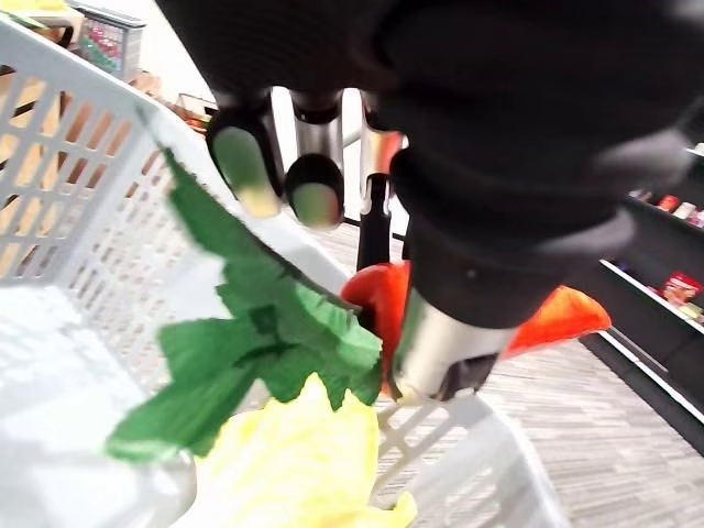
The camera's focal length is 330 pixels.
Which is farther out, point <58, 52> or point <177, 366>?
Point <58, 52>
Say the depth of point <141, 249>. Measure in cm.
Around 27.8 cm
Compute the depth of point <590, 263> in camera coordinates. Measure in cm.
Around 6.1 cm
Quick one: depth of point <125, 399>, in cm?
Around 27.4 cm
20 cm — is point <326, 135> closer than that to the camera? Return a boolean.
True
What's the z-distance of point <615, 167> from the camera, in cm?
Around 4.9 cm
